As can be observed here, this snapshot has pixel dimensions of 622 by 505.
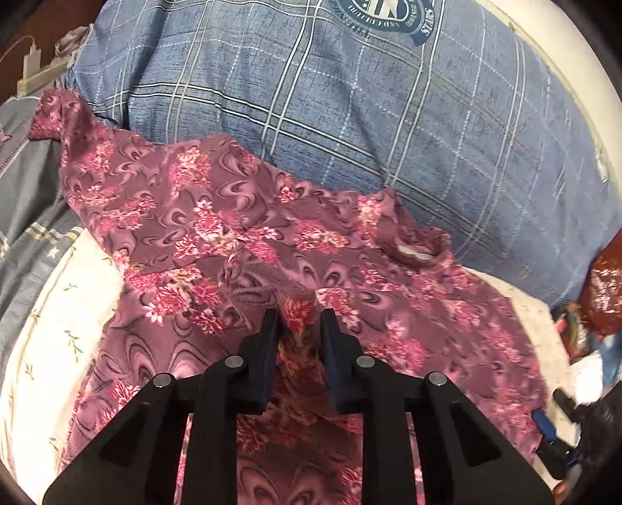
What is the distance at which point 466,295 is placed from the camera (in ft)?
0.755

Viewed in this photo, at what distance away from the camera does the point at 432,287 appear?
0.739 feet

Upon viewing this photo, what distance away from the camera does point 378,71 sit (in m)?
0.170

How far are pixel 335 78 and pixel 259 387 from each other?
24.3 cm

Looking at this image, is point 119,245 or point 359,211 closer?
point 119,245

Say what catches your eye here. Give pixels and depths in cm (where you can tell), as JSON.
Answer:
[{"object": "white power strip", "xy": [33, 65]}, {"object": "grey patterned quilt", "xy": [27, 186]}, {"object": "blue plaid pillow", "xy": [350, 96], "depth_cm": 18.8}, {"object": "maroon floral shirt", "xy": [233, 217]}, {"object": "cream sheet", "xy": [51, 330]}]

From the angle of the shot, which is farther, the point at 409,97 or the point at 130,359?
the point at 409,97

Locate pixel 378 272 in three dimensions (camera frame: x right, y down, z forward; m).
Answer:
(0.069, 0.015, 0.216)

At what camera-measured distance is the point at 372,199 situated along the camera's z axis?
0.774 ft

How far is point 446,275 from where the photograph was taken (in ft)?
0.797

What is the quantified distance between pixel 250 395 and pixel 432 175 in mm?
253

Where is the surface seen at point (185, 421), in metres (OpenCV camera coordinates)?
(-0.042, 0.059, 0.063)

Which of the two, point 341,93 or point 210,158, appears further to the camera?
point 210,158

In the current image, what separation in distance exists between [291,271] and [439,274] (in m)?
0.172

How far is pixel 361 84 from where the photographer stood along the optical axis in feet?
0.591

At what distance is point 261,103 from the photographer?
20.1 centimetres

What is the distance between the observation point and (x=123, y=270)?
15.2 cm

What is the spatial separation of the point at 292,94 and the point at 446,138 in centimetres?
16.2
